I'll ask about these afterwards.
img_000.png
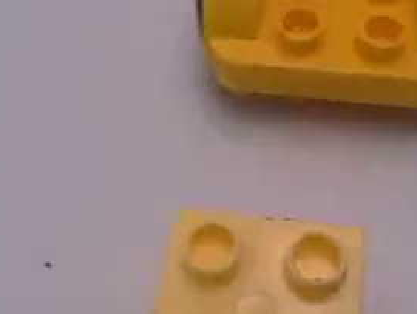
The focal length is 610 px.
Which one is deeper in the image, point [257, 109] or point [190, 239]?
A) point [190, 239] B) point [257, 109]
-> B
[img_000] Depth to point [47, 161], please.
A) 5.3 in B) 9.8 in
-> A
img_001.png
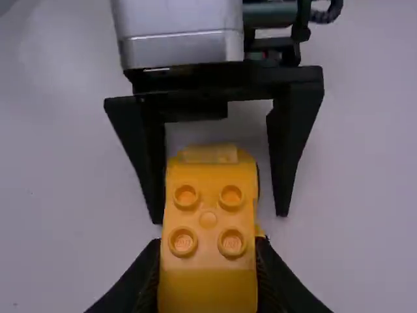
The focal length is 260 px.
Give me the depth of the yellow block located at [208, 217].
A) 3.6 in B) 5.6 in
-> A
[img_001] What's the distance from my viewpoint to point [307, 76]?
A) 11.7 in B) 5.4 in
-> B
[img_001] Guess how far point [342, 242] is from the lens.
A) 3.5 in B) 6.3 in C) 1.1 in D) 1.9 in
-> B
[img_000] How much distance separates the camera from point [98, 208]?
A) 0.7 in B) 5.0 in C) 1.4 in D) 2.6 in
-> B
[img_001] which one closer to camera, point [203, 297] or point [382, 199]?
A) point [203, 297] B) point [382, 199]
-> A
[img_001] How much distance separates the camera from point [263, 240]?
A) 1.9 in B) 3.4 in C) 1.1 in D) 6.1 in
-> B
